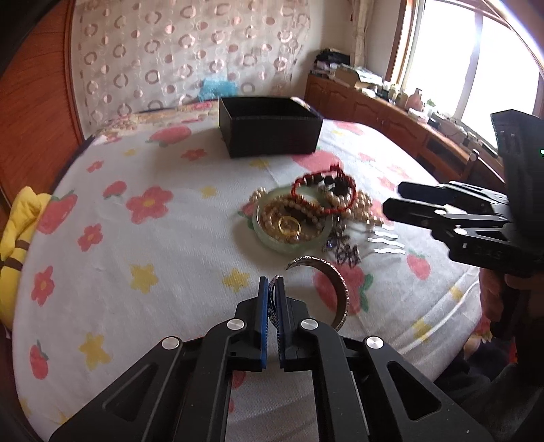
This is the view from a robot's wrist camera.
which is nearer, the surface at (340, 61) or the surface at (168, 176) -> The surface at (168, 176).
Looking at this photo, what's the depth of the surface at (111, 198) (mm)? -> 190 mm.
The surface at (428, 305) closer than 300 mm to the lens? -> Yes.
Is the surface at (235, 57) farther from the camera than the surface at (271, 361), or is it the other way around? -> The surface at (235, 57).
